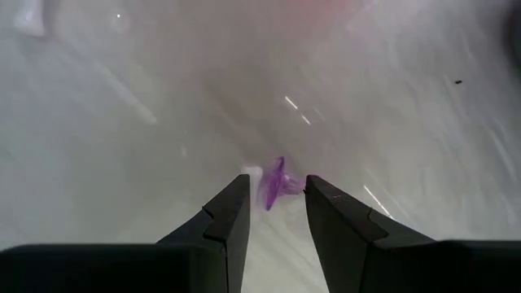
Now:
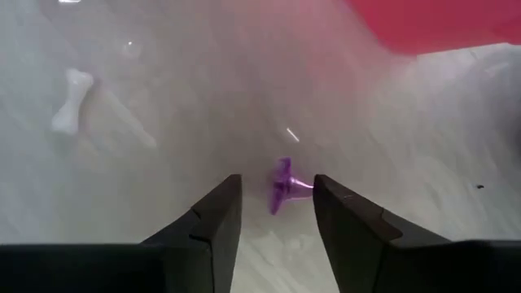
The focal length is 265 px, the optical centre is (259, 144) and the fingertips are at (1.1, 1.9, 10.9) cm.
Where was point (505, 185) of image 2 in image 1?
[485, 81]
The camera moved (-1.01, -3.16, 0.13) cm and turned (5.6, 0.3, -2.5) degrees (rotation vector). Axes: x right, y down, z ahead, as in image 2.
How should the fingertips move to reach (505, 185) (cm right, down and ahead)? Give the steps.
Match in image 1: (485, 81)
Lens distortion: small
Without the rotation = (485, 81) rotated by (-5.6, -0.3, 2.5) degrees = (481, 118)
Parallax in y = 118 − 185 = -67 px
Pixels from centre = 118 − 144 = -26 px
Depth = (focal length × move down − pixels from centre × move ahead) ÷ parallax = (265 × (-3.16) − (-26) × 0.13) ÷ (-67) = (-837.4 − (-3.38)) ÷ (-67) = -834.02 ÷ (-67) = 12.4 cm
Right of the camera ≈ 11.7 cm
Down from the camera ≈ 2.0 cm
Offset = (right, down, depth) − fingertips = (11.7, 2.0, 12.4) − (1.1, 1.9, 10.9) = (10.6, 0.1, 1.5) cm
Between the fingers? no
